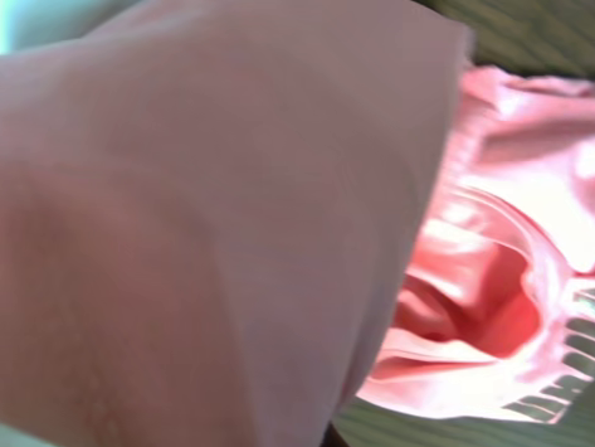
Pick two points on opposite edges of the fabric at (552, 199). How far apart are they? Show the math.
Actual size ≈ 19.7 cm
Endpoints: (481, 416), (591, 83)
Size in pixels = sqrt((591 - 481)^2 + (416 - 83)^2) = 351 px
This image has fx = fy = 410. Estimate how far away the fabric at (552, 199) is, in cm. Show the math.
Distance from the camera = focal length * actual size / size in pixels = 410 * 19.7 / 351 = 23.0 cm
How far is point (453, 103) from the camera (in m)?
0.18
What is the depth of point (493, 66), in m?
0.21
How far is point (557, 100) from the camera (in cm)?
19.6
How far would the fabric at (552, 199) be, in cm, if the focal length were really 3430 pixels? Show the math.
Distance from the camera = focal length * actual size / size in pixels = 3430 * 19.7 / 351 = 192.5 cm
